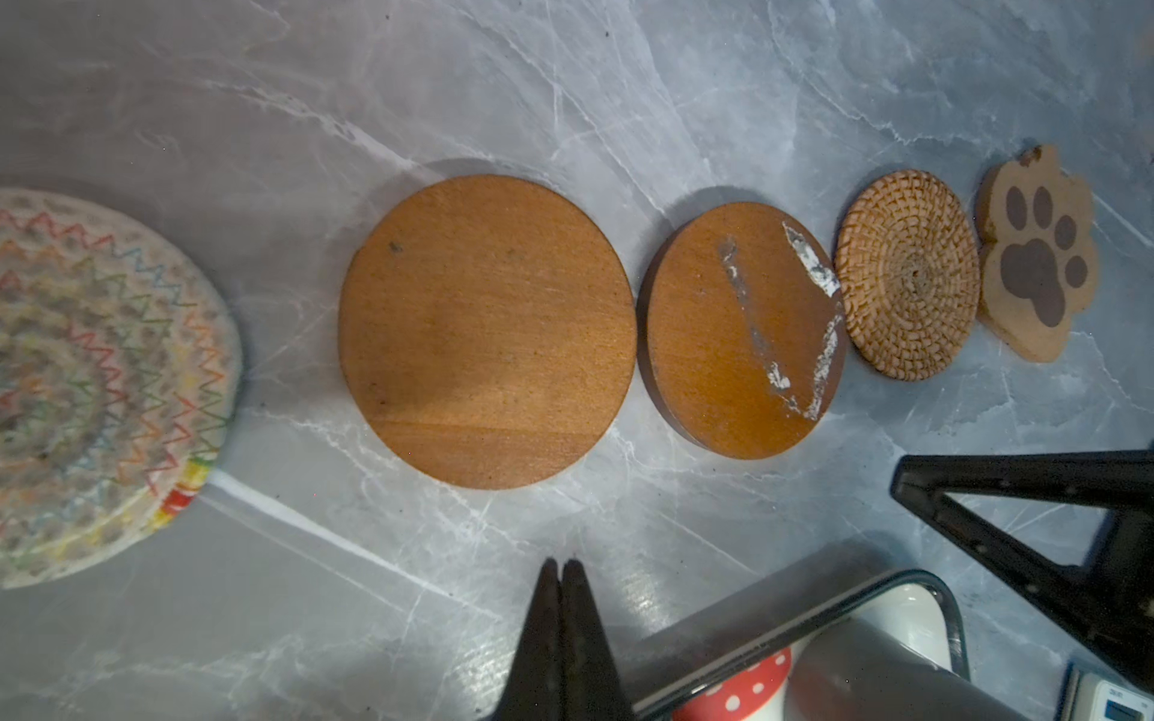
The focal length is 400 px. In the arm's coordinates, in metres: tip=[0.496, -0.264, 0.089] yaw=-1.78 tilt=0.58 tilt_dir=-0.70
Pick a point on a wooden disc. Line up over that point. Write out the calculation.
Wooden disc: at (490, 324)
Going straight down, the gripper lands at: (506, 496)
Gap right in the picture ≈ -0.008 m
Gap up in the picture ≈ 0.063 m
Picture right, in the arm's axes = (cos(yaw), sin(yaw)) = (cos(-1.78), sin(-1.78)) = (-0.208, -0.978)
Picture up, in the arm's axes = (-sin(yaw), cos(yaw)) = (0.978, -0.208)
Move = gap right × picture right + gap up × picture up = -0.008 × (-0.208, -0.978) + 0.063 × (0.978, -0.208) = (0.063, -0.005) m
New position = tip + move = (0.496, -0.264) + (0.063, -0.005) = (0.559, -0.269) m
Length of the move = √(0.063² + (-0.005)²) = 0.063 m
Lined up before moving (within 0.02 m)? 0.063 ≥ 0.02, so no
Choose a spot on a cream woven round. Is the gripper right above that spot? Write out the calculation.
Cream woven round: at (907, 241)
Going straight down, the gripper lands at: (506, 496)
Gap right in the picture ≈ 0.219 m
Gap up in the picture ≈ 0.111 m
Picture right, in the arm's axes = (cos(yaw), sin(yaw)) = (cos(-1.78), sin(-1.78)) = (-0.208, -0.978)
Picture up, in the arm's axes = (-sin(yaw), cos(yaw)) = (0.978, -0.208)
Move = gap right × picture right + gap up × picture up = 0.219 × (-0.208, -0.978) + 0.111 × (0.978, -0.208) = (0.063, -0.237) m
New position = tip + move = (0.496, -0.264) + (0.063, -0.237) = (0.559, -0.501) m
Length of the move = √(0.063² + (-0.237)²) = 0.245 m
Lined up (within 0.02 m)? 0.245 ≥ 0.02, so no
